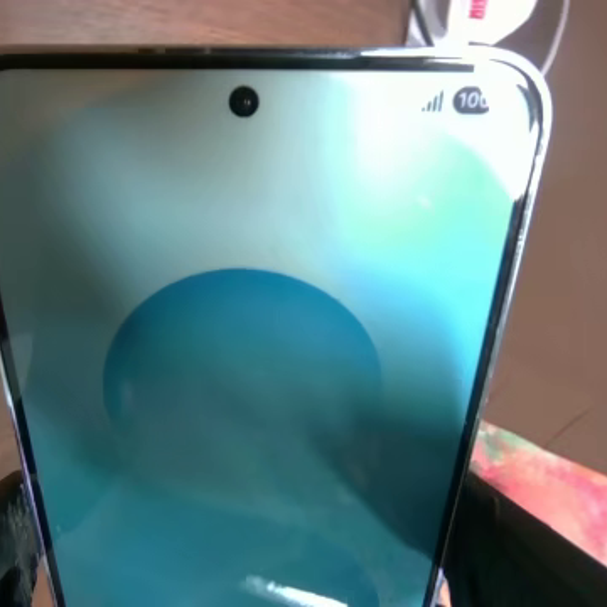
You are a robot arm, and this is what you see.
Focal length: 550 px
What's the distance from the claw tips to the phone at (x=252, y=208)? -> approx 2.1 in
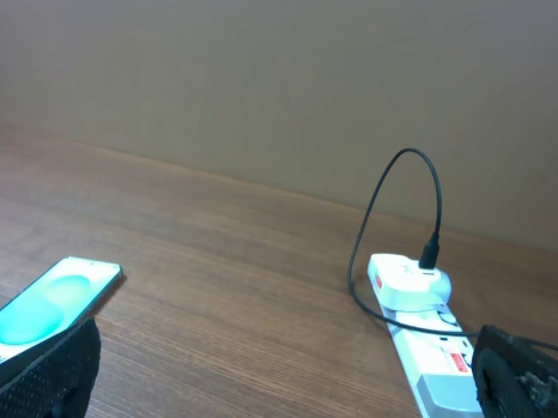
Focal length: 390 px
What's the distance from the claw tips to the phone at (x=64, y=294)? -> approx 13.3 in
